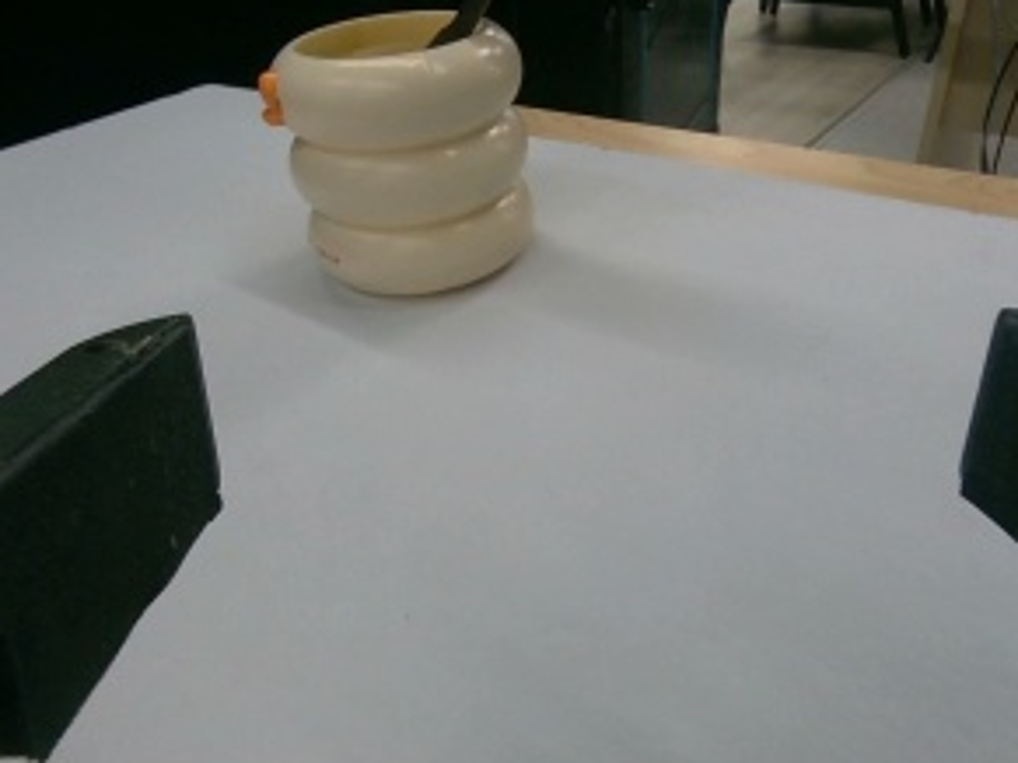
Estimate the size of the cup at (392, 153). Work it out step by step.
Actual size: about 9.6 cm
Edges: (291, 163), (525, 142)
Size in the image = sqrt((525 - 291)^2 + (163 - 142)^2) = 235 px
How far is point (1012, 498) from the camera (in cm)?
8.6
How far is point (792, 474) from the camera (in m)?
0.23
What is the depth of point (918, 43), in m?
3.13
